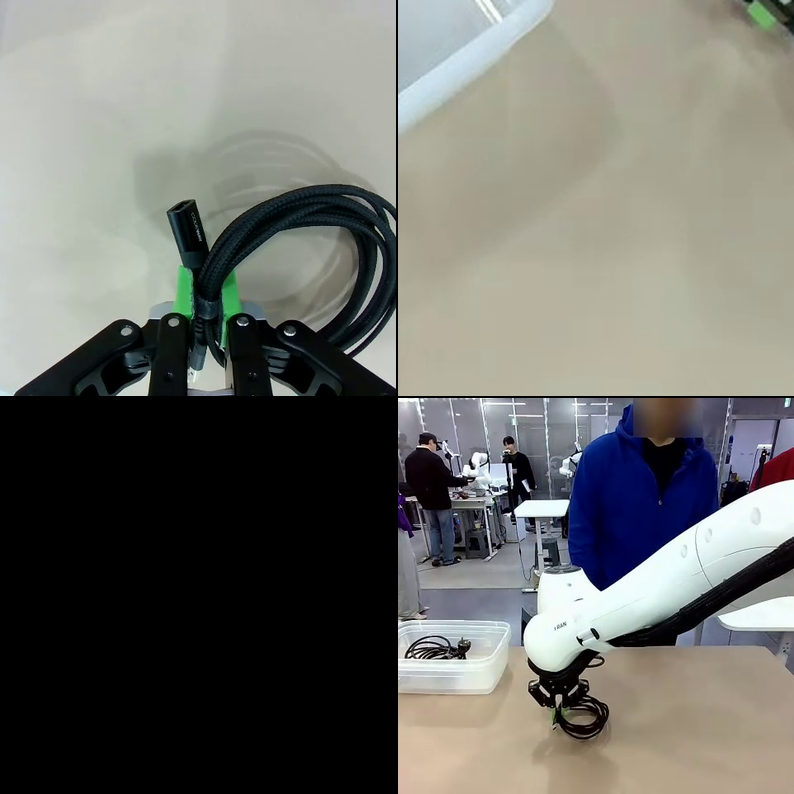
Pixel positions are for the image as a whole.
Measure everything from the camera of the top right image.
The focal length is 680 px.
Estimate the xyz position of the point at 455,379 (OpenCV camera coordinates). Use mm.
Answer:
(-98, 127, 460)

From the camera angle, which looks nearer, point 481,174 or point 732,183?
point 481,174

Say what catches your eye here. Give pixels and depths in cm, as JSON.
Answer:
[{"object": "desk", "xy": [568, 240], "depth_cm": 49.4}]

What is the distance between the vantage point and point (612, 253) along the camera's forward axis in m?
0.50

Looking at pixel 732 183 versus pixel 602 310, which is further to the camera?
pixel 732 183

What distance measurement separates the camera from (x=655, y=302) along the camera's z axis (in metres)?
0.50

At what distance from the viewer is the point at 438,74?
1.267 ft

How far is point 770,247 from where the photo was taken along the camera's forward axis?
525 mm

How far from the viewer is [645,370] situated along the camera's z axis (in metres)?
0.49

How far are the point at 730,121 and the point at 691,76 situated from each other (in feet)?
0.15

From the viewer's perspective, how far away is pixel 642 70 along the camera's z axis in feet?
1.74

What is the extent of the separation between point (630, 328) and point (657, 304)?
1.06 inches

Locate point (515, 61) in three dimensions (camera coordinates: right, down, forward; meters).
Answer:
(-0.059, -0.105, 0.511)

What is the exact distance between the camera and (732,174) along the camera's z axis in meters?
0.53

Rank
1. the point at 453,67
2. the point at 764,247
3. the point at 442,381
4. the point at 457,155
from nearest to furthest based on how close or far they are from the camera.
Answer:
the point at 453,67, the point at 442,381, the point at 457,155, the point at 764,247

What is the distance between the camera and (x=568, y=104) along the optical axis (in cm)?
51.3

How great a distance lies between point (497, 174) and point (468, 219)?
39 millimetres

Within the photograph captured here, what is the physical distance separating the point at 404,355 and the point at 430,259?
7.1cm
